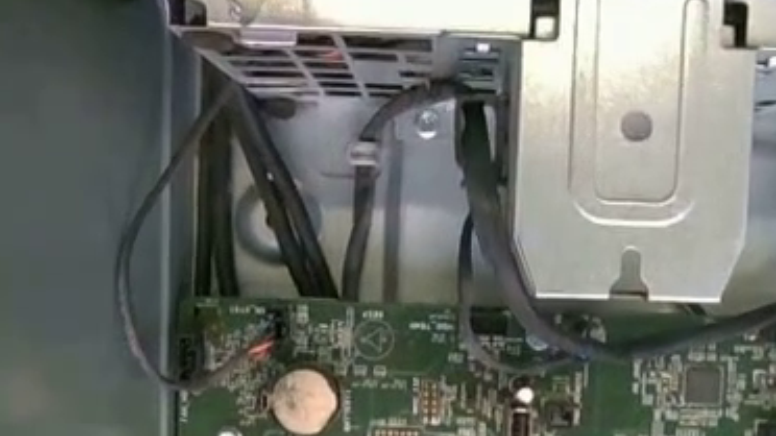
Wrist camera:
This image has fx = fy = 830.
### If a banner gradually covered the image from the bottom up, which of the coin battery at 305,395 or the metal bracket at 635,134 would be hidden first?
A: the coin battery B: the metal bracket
A: the coin battery

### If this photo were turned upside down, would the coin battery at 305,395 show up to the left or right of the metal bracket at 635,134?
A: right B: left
A: right

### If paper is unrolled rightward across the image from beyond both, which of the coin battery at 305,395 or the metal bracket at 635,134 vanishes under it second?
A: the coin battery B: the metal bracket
B: the metal bracket

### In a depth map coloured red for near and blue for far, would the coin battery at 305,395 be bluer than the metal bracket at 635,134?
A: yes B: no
A: yes

